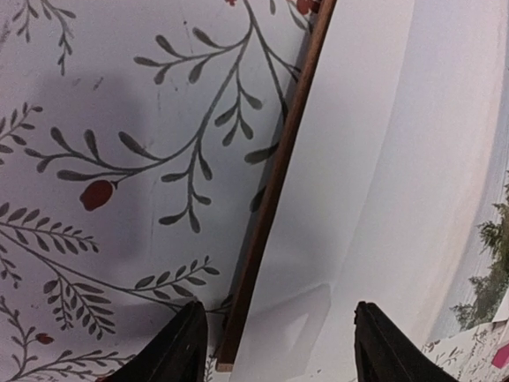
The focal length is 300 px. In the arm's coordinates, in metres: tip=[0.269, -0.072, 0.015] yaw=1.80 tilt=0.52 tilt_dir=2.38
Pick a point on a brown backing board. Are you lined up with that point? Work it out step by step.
Brown backing board: pixel (251, 263)
Going straight down, the gripper lands at: (269, 304)
Gap right in the image: about -0.005 m
Gap up in the image: about 0.018 m
Image right, in the arm's axes = (cos(yaw), sin(yaw)) = (cos(1.80), sin(1.80)) = (-0.227, 0.974)
Image up, in the arm's axes = (-sin(yaw), cos(yaw)) = (-0.974, -0.227)
Move = gap right * image right + gap up * image up = -0.005 * (-0.227, 0.974) + 0.018 * (-0.974, -0.227) = (-0.016, -0.009) m
Goal = tip + move = (0.269, -0.072) + (-0.016, -0.009) = (0.253, -0.081) m
Distance to move = sqrt((-0.016)^2 + (-0.009)^2) = 0.018 m
Lined up (within 0.02 m)? 0.018 < 0.02, so yes
